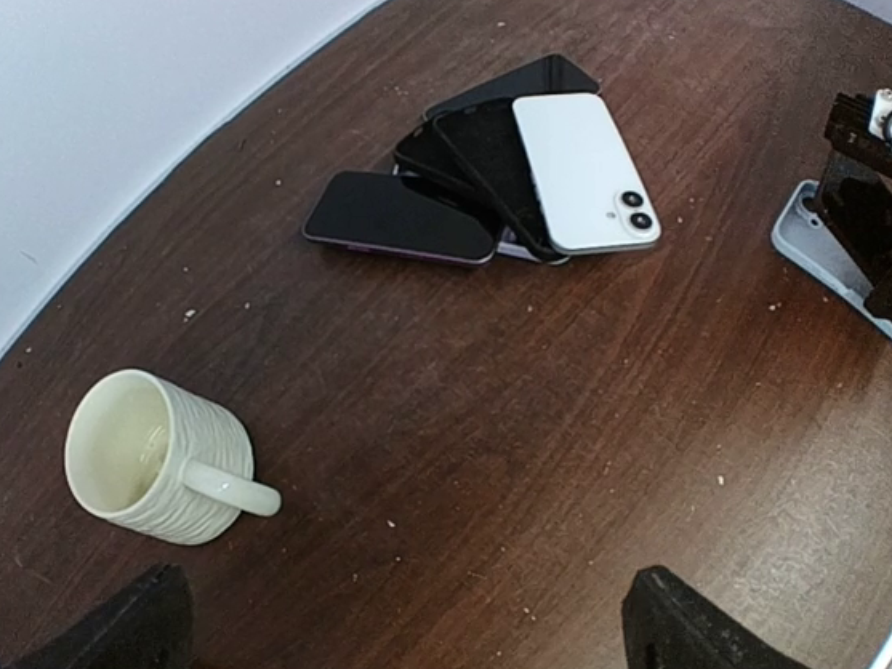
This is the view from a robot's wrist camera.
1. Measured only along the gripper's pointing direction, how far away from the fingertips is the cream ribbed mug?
roughly 14.6 cm
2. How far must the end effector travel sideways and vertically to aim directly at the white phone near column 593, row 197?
right 11.4 cm; up 3.0 cm
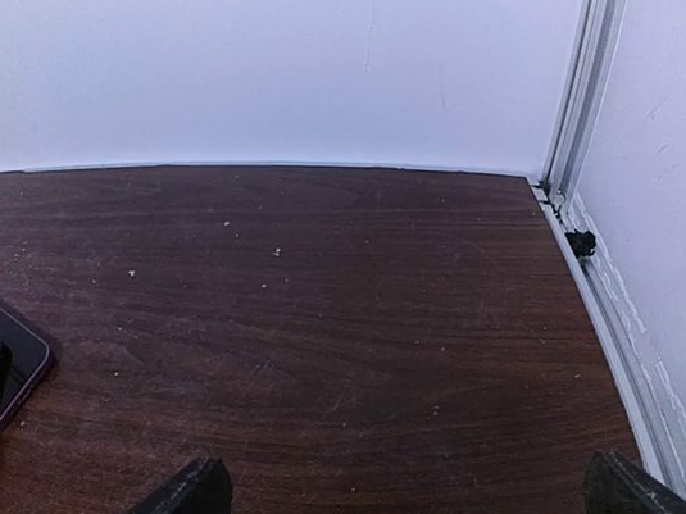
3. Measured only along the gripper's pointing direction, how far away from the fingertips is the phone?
roughly 9.9 cm
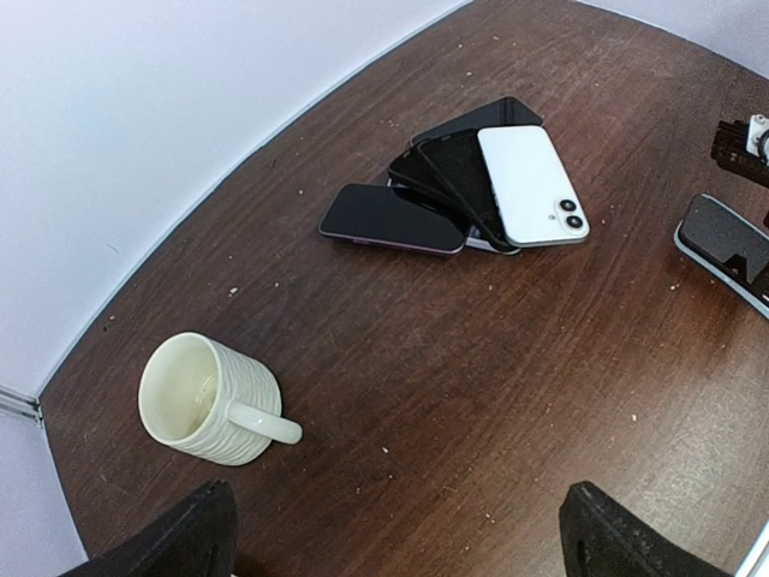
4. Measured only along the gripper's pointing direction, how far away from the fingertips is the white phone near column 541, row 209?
roughly 25.1 cm
